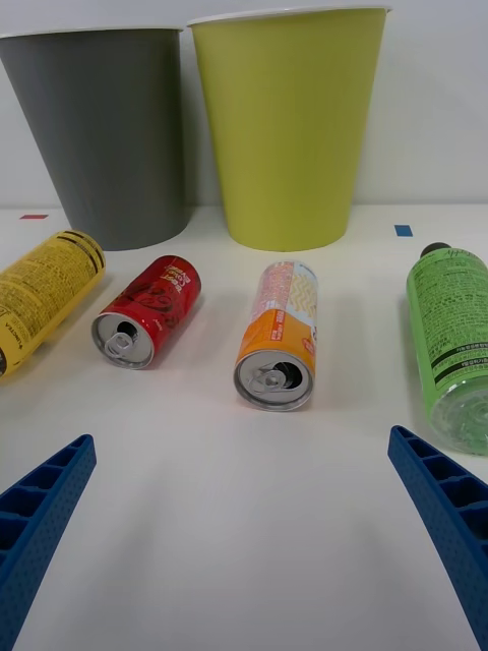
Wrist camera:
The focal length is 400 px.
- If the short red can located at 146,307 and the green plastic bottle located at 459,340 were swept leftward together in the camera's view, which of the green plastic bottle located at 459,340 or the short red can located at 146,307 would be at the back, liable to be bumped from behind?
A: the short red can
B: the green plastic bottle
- B
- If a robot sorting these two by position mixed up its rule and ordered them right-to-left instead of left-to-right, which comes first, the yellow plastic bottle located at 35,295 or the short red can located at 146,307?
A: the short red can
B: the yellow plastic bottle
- A
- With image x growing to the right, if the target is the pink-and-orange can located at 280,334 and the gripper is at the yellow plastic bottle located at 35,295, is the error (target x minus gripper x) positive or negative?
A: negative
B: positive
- B
